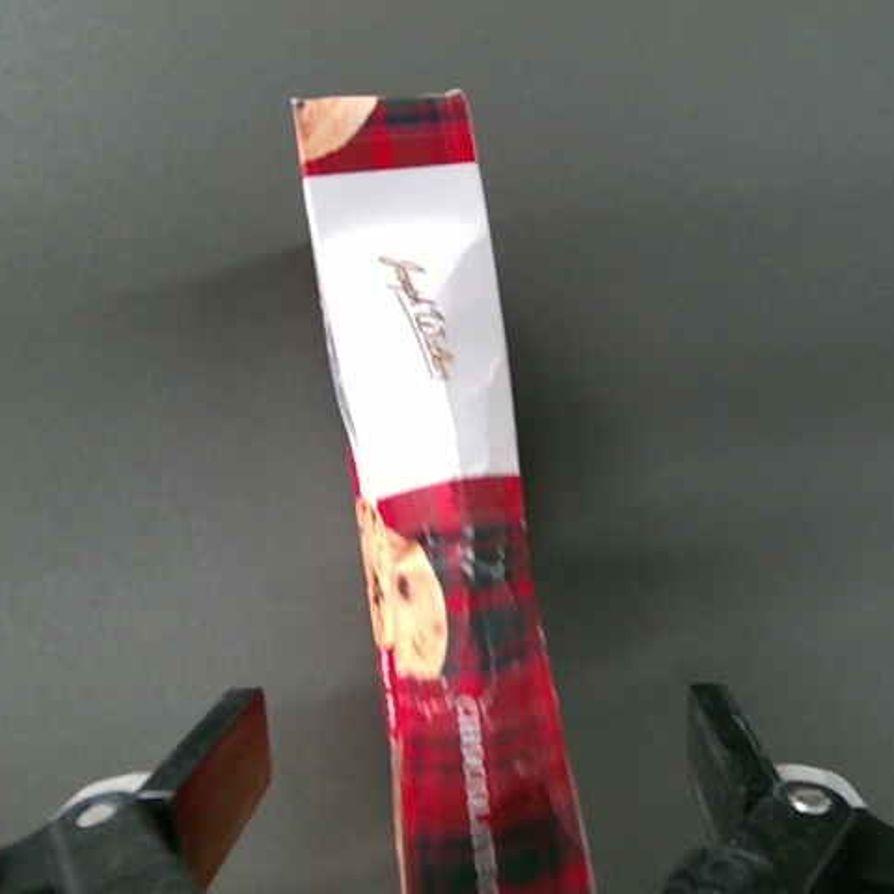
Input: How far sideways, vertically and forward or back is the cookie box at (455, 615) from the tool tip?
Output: 0.1 inches left; 0.8 inches up; 0.3 inches back
